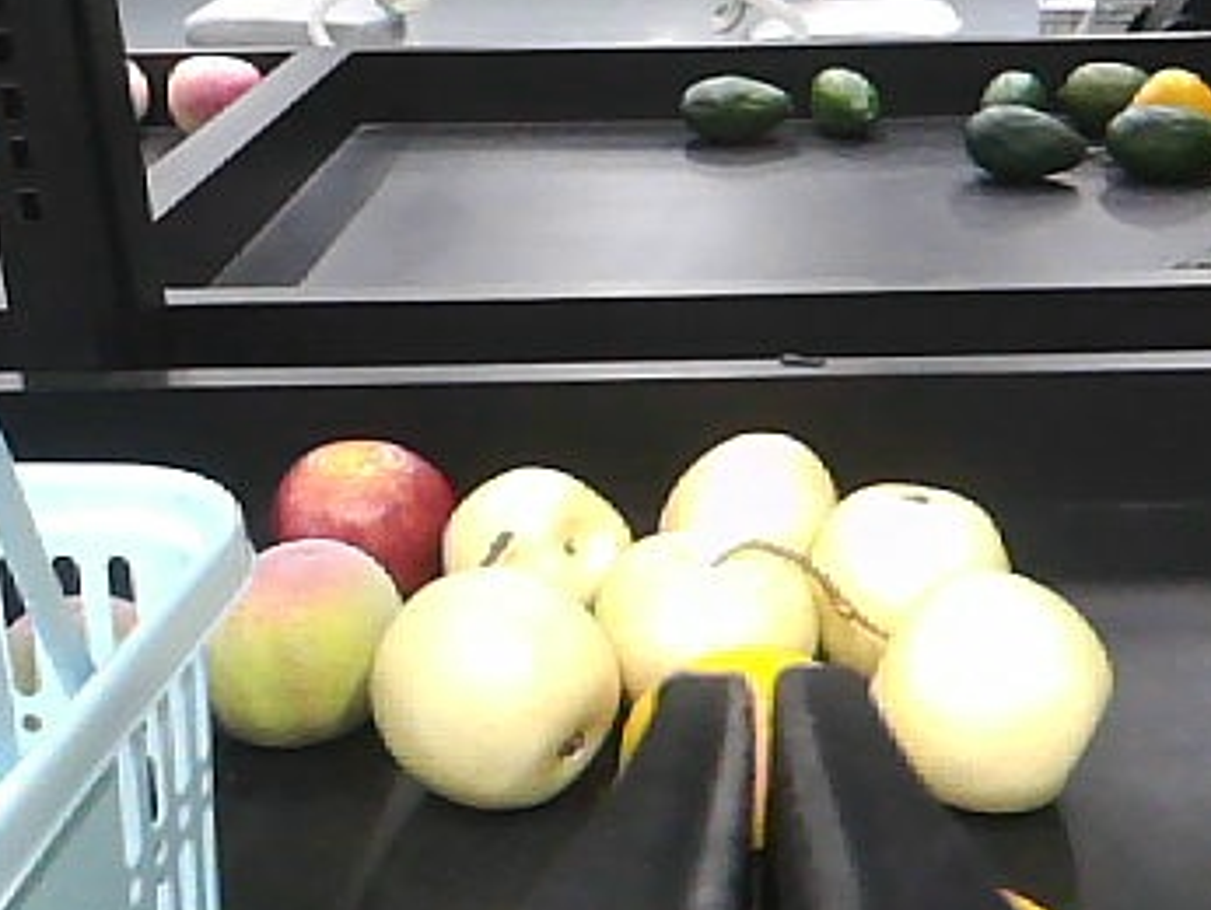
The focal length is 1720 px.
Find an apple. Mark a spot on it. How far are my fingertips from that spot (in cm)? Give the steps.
Where the fingertips would meet: at (751, 800), depth ≈ 12.0 cm
Apple: at (495, 684), depth ≈ 58.1 cm
Forward = object depth - fingertip depth = 58.1 - 12.0 = 46.1 cm
Right of the fingertips ≈ -8.6 cm
Down from the fingertips ≈ 7.6 cm
Distance = √(forward² + right² + down²) = √(46.1² + (-8.6)² + 7.6²) = 47.5 cm
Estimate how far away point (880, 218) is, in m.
1.277
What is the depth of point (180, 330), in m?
0.911
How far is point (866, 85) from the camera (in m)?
1.502
